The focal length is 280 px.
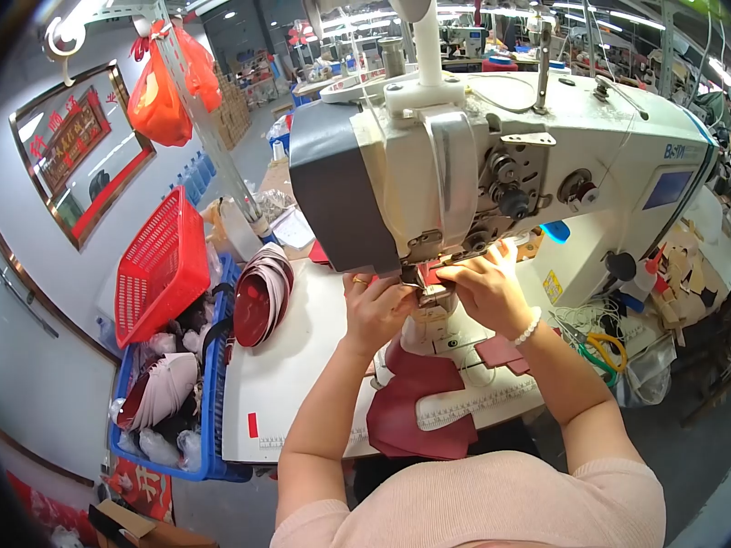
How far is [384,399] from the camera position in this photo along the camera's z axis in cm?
43.2

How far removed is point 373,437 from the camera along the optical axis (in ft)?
1.323

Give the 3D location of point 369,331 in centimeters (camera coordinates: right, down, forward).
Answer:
(0.5, 7.0, 33.6)

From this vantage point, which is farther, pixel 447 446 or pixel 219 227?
pixel 219 227

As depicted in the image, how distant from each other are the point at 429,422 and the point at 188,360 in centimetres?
48.4

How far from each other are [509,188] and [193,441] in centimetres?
64.4

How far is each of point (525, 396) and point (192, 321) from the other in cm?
76.5

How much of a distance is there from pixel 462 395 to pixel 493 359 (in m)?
0.085

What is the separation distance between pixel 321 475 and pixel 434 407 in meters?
0.221

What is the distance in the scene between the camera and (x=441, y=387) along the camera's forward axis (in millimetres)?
415

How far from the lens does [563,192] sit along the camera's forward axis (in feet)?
0.601

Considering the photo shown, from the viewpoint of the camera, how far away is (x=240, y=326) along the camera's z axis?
1.976 ft

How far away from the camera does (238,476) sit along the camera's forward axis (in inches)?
17.55

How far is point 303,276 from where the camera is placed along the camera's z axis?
68.9 cm

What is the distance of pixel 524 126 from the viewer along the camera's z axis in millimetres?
146

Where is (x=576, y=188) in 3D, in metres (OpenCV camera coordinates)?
(0.168, -0.070, 0.171)

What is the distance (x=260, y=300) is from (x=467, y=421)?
0.535 m

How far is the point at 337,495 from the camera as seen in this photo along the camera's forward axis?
26.6 cm

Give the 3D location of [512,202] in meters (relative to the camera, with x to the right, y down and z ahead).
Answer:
(0.098, -0.048, 0.166)
